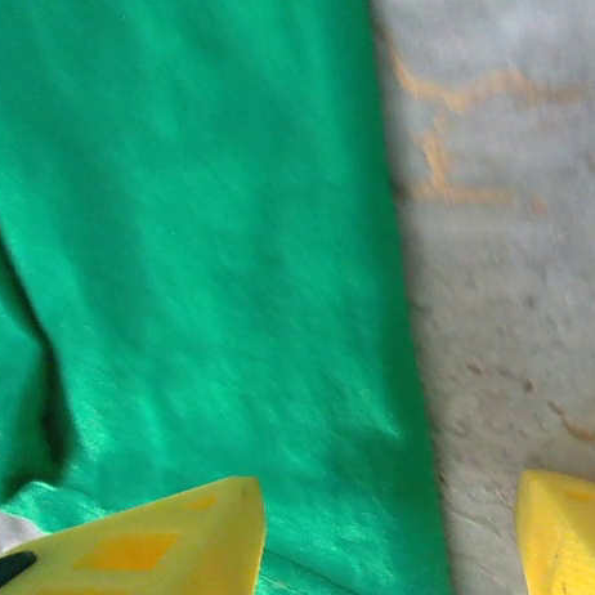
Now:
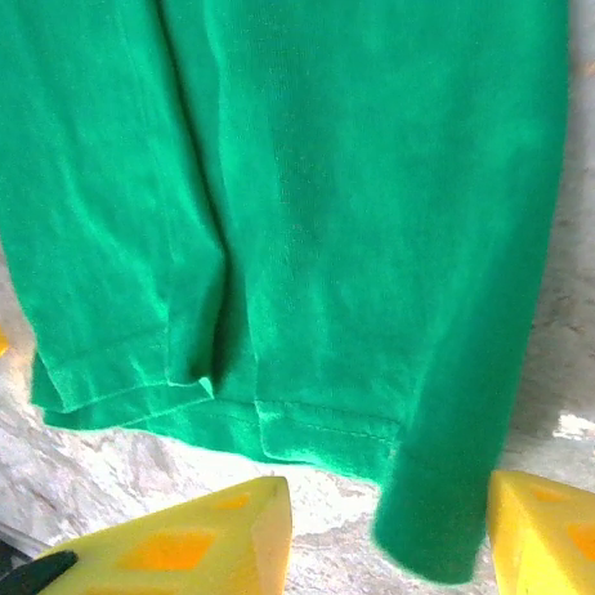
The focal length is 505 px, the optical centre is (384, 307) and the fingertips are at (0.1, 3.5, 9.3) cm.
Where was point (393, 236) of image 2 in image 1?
[215, 353]
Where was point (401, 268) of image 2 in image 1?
[227, 386]
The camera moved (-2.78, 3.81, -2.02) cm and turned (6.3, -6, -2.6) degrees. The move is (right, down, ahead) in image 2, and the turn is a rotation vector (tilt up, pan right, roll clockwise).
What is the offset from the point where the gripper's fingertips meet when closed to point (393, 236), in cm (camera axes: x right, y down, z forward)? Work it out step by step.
Match in image 1: (215, 353)
Lens distortion: small
Without the rotation = (215, 353) rotated by (-6.3, 6, 2.6) degrees = (267, 401)
Parallax in y = 401 - 236 = 165 px
Pixels from centre = 401 - 307 = 94 px
Depth = (focal length × move down - pixels from centre × move ahead) / parallax = (505 × 3.81 - 94 × (-2.02)) / 165 = (1924.05 - (-189.88)) / 165 = 2113.93 / 165 = 12.8 cm
Right of the camera = (x - centre x) × depth / focal length = (393 - 384) × 12.8 / 505 = 0.2 cm
Down from the camera = (y - centre y) × depth / focal length = (236 - 307) × 12.8 / 505 = -1.8 cm
Offset = (right, down, depth) - fingertips = (0.2, -1.8, 12.8) - (0.1, 3.5, 9.3) = (0.1, -5.3, 3.5) cm
Would closing now pinch that exact spot? no
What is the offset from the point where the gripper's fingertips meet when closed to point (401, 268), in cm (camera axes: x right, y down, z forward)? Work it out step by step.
Match in image 1: (227, 386)
Lens distortion: small
Without the rotation = (227, 386) rotated by (-6.3, 6, 2.6) degrees = (276, 435)
Parallax in y = 435 - 268 = 167 px
Pixels from centre = 435 - 307 = 128 px
Depth = (focal length × move down - pixels from centre × move ahead) / parallax = (505 × 3.81 - 128 × (-2.02)) / 167 = (1924.05 - (-258.56)) / 167 = 2182.61 / 167 = 13.1 cm
Right of the camera = (x - centre x) × depth / focal length = (401 - 384) × 13.1 / 505 = 0.4 cm
Down from the camera = (y - centre y) × depth / focal length = (268 - 307) × 13.1 / 505 = -1.0 cm
Offset = (right, down, depth) - fingertips = (0.4, -1.0, 13.1) - (0.1, 3.5, 9.3) = (0.3, -4.5, 3.8) cm
Would closing now pinch that exact spot? no
